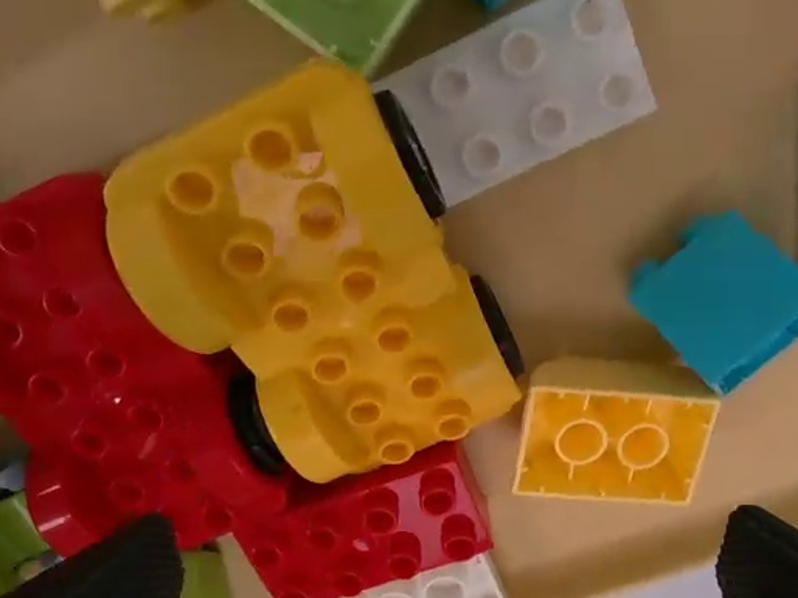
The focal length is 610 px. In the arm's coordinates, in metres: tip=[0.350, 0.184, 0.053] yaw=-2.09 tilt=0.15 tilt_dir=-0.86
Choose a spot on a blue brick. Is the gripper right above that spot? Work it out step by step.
Blue brick: pixel (732, 302)
Going straight down, the gripper lands at: (441, 399)
Gap right in the image ≈ 0.067 m
Gap up in the image ≈ 0.023 m
Image right, in the arm's axes = (cos(yaw), sin(yaw)) = (cos(-2.09), sin(-2.09)) = (-0.496, -0.868)
Image up, in the arm's axes = (-sin(yaw), cos(yaw)) = (0.868, -0.496)
Move = gap right * image right + gap up * image up = 0.067 * (-0.496, -0.868) + 0.023 * (0.868, -0.496) = (-0.013, -0.070) m
Target = tip + move = (0.350, 0.184) + (-0.013, -0.070) = (0.337, 0.114) m
Length of the move = sqrt((-0.013)^2 + (-0.070)^2) = 0.071 m
Lined up (within 0.02 m)? 0.071 >= 0.02, so no
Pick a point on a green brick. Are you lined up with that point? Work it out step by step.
Green brick: pixel (348, 16)
Going straight down, the gripper lands at: (441, 399)
Gap right in the image ≈ -0.018 m
Gap up in the image ≈ 0.083 m
Image right, in the arm's axes = (cos(yaw), sin(yaw)) = (cos(-2.09), sin(-2.09)) = (-0.496, -0.868)
Image up, in the arm's axes = (-sin(yaw), cos(yaw)) = (0.868, -0.496)
Move = gap right * image right + gap up * image up = -0.018 * (-0.496, -0.868) + 0.083 * (0.868, -0.496) = (0.081, -0.026) m
Target = tip + move = (0.350, 0.184) + (0.081, -0.026) = (0.431, 0.158) m
Length of the move = sqrt(0.081^2 + (-0.026)^2) = 0.085 m
Lined up (within 0.02 m)? 0.085 >= 0.02, so no
